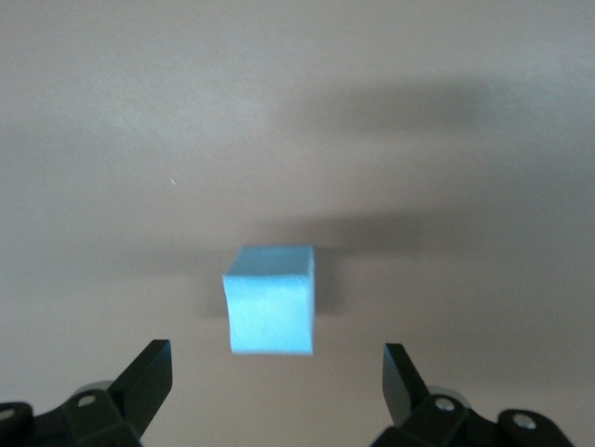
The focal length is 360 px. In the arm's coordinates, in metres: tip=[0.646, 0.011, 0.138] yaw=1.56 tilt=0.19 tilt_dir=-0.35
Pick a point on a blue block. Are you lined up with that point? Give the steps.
Blue block: pixel (271, 303)
Going straight down, the gripper lands at: (292, 289)
Gap right in the picture ≈ -0.015 m
Gap up in the picture ≈ -0.010 m
Picture right, in the arm's axes = (cos(yaw), sin(yaw)) = (cos(1.56), sin(1.56)) = (0.011, 1.000)
Picture up, in the arm's axes = (-sin(yaw), cos(yaw)) = (-1.000, 0.011)
Move = gap right × picture right + gap up × picture up = -0.015 × (0.011, 1.000) + (-0.010) × (-1.000, 0.011) = (0.010, -0.015) m
Goal = tip + move = (0.646, 0.011) + (0.010, -0.015) = (0.656, -0.004) m
Length of the move = √(0.010² + (-0.015)²) = 0.018 m
Lined up (within 0.02 m)? 0.018 < 0.02, so yes
